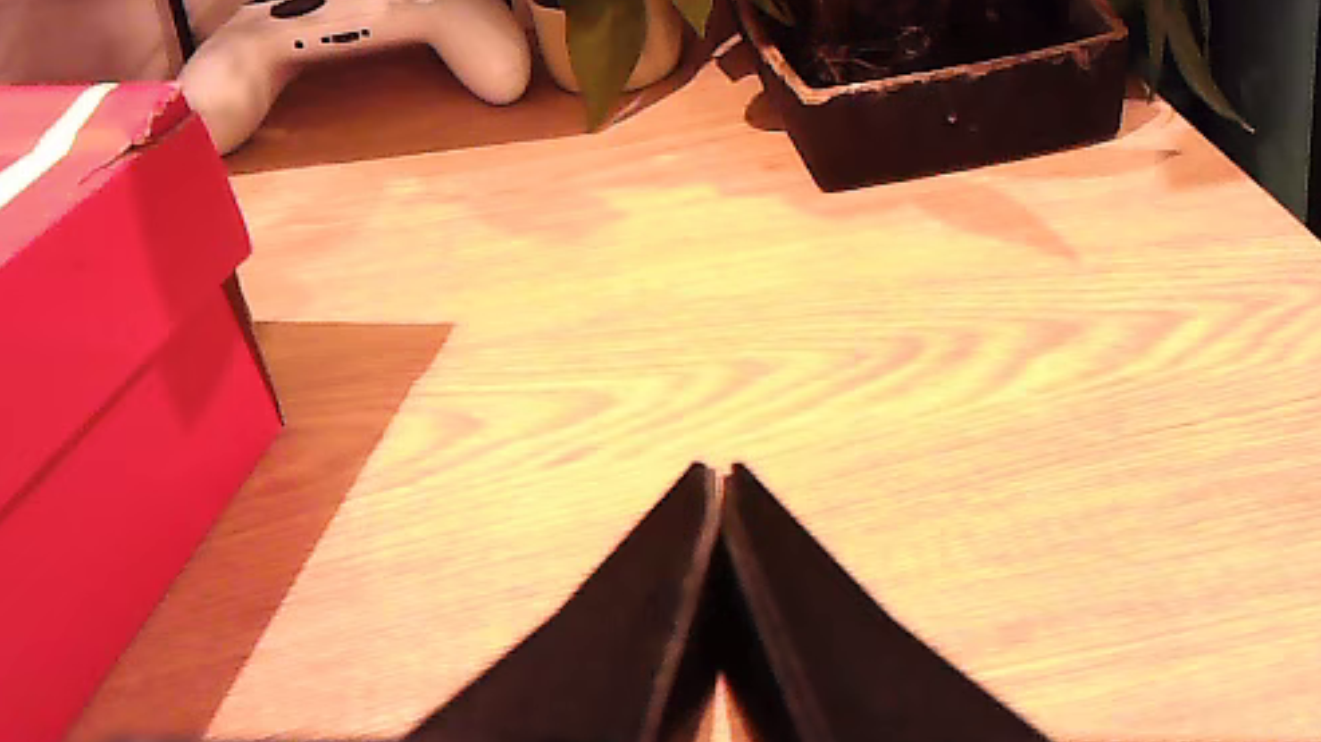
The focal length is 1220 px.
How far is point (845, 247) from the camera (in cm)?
41.1
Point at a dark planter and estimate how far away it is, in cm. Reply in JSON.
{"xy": [1049, 100], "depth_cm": 43.3}
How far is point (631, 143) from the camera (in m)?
0.500
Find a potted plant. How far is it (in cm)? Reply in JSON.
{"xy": [931, 36], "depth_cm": 49.7}
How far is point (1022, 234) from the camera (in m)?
0.405
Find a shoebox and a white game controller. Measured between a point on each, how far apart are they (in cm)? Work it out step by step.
Shoebox: at (54, 408), depth: about 26.5 cm
White game controller: at (274, 36), depth: about 54.5 cm
Offset in the image plane: about 13.6 cm
Depth offset = 54.5 - 26.5 = 28.0 cm
Straight-line distance = sqrt(offset in the image plane^2 + depth offset^2) = sqrt(13.6^2 + 28.0^2) = 31.1 cm
